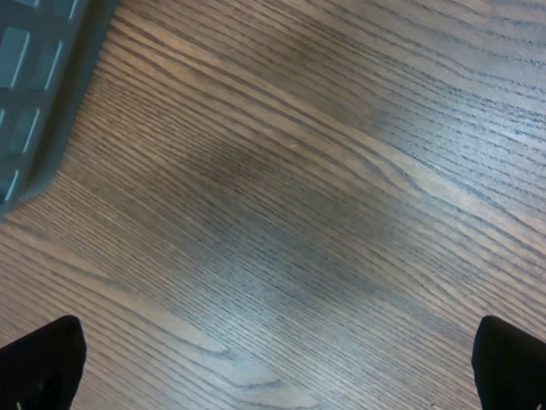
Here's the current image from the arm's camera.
### Estimate the distance from the camera to the spot at pixel (147, 277). (in inches) Reply in plain English.
Close to 9.7 in.

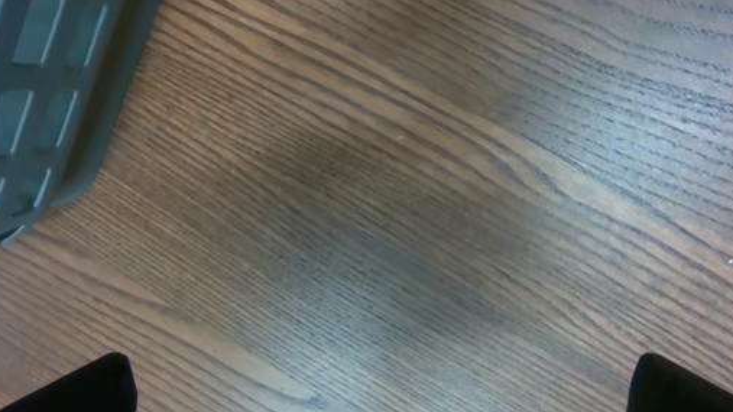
### Estimate the distance from the camera to the spot at pixel (531, 360). (in inches) Reply in plain English.
Close to 8.5 in.

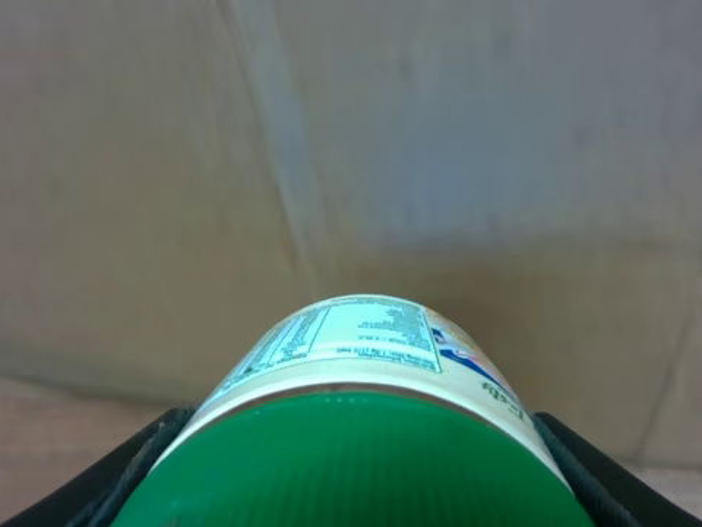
### Estimate the distance from the camera to the spot at pixel (259, 136). (in inches) Reply in plain English.
Close to 6.2 in.

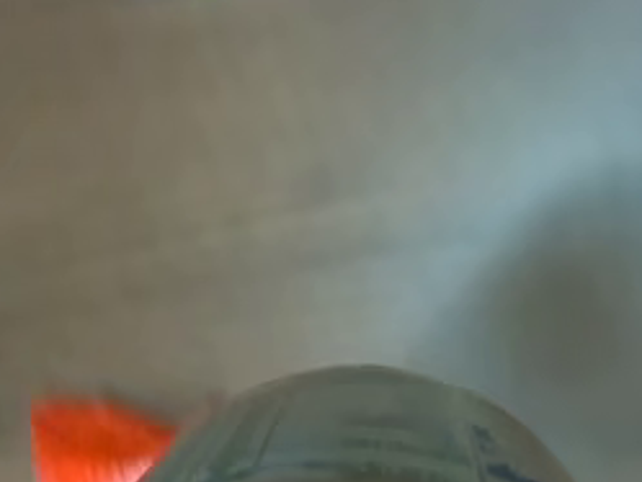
### Estimate the distance from the camera to the spot at pixel (604, 65). (in inches) Reply in plain English.
Close to 12.4 in.

